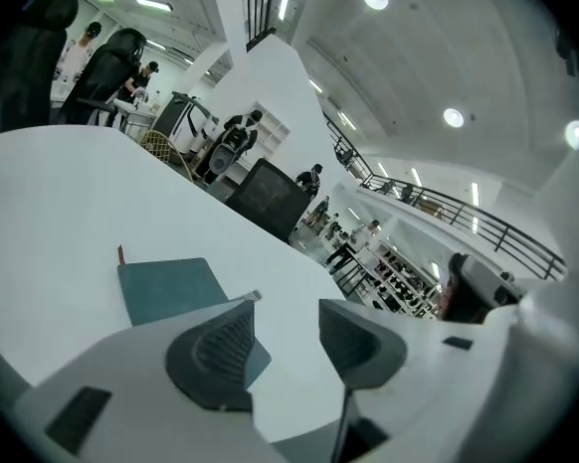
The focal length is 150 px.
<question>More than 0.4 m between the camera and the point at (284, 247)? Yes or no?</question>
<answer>yes</answer>
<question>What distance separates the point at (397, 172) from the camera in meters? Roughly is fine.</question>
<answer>roughly 6.4 m</answer>
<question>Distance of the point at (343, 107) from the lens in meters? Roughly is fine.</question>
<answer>roughly 5.7 m</answer>
